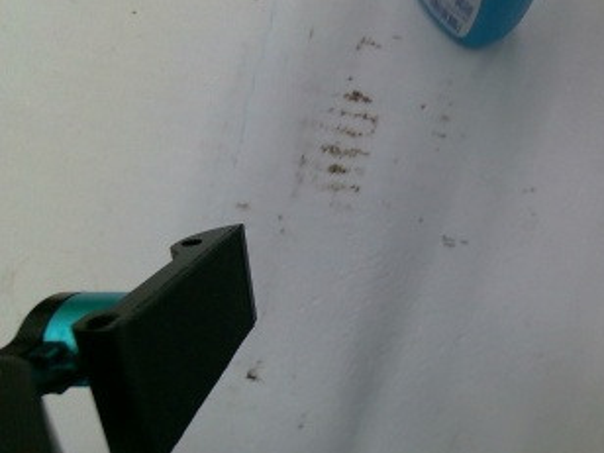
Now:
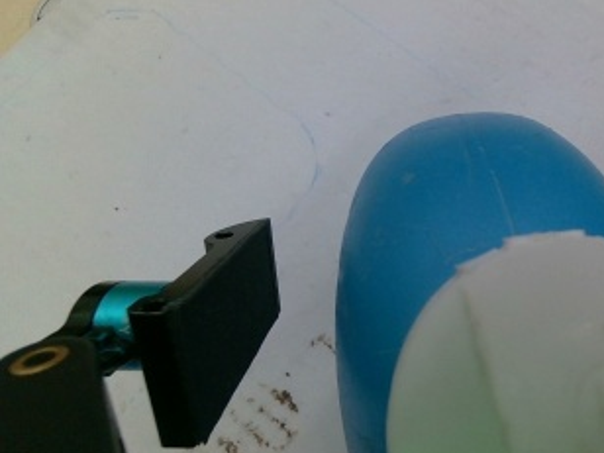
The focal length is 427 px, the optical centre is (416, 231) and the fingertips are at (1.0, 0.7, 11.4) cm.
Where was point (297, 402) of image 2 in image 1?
[368, 95]
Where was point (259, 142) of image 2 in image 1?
out of view
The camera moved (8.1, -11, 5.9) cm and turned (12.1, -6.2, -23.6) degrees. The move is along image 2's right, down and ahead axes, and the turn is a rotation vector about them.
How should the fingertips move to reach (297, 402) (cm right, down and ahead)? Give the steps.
In image 1: (368, 95)
Lens distortion: small
Without the rotation = (368, 95) rotated by (-12.1, 6.2, 23.6) degrees = (452, 189)
Disparity in y = 189 - 402 = -213 px
Pixels from centre = 189 - 231 = -42 px
Depth = (focal length * move down - pixels from centre * move ahead) / disparity = (427 * (-11) - (-42) * 5.9) / (-213) = (-4697 - (-247.8)) / (-213) = -4449.2 / (-213) = 20.9 cm
Right of the camera = (x - centre x) * depth / focal length = (297 - 416) * 20.9 / 427 = -5.8 cm
Down from the camera = (y - centre y) * depth / focal length = (402 - 231) * 20.9 / 427 = 8.4 cm
From the fingertips = (right, down, depth) - fingertips = (-5.8, 8.4, 20.9) - (1.0, 0.7, 11.4) = (-6.8, 7.7, 9.5) cm
If I closed now, would that point be between the fingertips? no
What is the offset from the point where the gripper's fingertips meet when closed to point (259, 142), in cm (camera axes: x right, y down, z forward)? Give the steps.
In image 1: out of view, so can't triangulate
Estimated depth: about 24.1 cm
Right of the camera = (x - centre x) * depth / focal length = (259 - 416) * 24.1 / 427 = -8.9 cm
Down from the camera = (y - centre y) * depth / focal length = (142 - 231) * 24.1 / 427 = -5.0 cm
From the fingertips = (right, down, depth) - fingertips = (-8.9, -5.0, 24.1) - (1.0, 0.7, 11.4) = (-9.9, -5.7, 12.7) cm
If I closed now, would that point be between the fingertips? no
